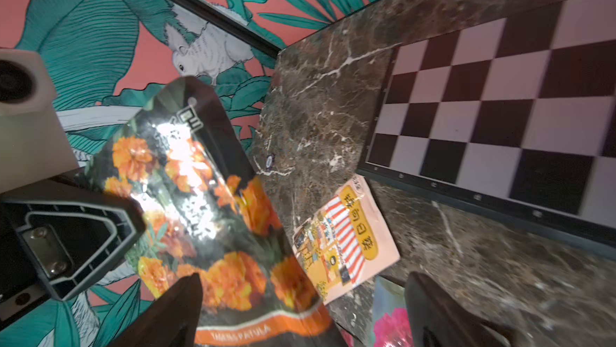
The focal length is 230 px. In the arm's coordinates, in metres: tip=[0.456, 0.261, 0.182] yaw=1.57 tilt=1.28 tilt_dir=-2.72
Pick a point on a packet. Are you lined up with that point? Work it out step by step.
Packet: at (345, 248)
Spot straight below the gripper: (300, 287)
Error right in the image ≈ -0.126 m (measured in the arm's xy plane; from this camera angle, the point appears right of the landing spot)
Error up in the image ≈ 0.062 m
Image right, in the arm's axes = (cos(yaw), sin(yaw)) = (cos(1.57), sin(1.57)) = (0.001, 1.000)
Image up, in the arm's axes = (-sin(yaw), cos(yaw)) = (-1.000, 0.001)
Move = error right × image right + error up × image up = -0.126 × (0.001, 1.000) + 0.062 × (-1.000, 0.001) = (-0.062, -0.126) m
Goal = tip + move = (0.456, 0.261) + (-0.062, -0.126) = (0.394, 0.135) m
Length of the move = √((-0.062)² + (-0.126)²) = 0.140 m
Lined up (within 0.02 m)? 0.140 ≥ 0.02, so no
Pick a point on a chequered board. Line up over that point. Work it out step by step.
Chequered board: at (508, 114)
Spot straight below the gripper: (300, 287)
Error right in the image ≈ 0.074 m
Error up in the image ≈ 0.102 m
Image right, in the arm's axes = (cos(yaw), sin(yaw)) = (cos(1.57), sin(1.57)) = (0.001, 1.000)
Image up, in the arm's axes = (-sin(yaw), cos(yaw)) = (-1.000, 0.001)
Move = error right × image right + error up × image up = 0.074 × (0.001, 1.000) + 0.102 × (-1.000, 0.001) = (-0.102, 0.074) m
Goal = tip + move = (0.456, 0.261) + (-0.102, 0.074) = (0.354, 0.335) m
Length of the move = √((-0.102)² + 0.074²) = 0.126 m
Already lined up (within 0.02 m)? 0.126 ≥ 0.02, so no
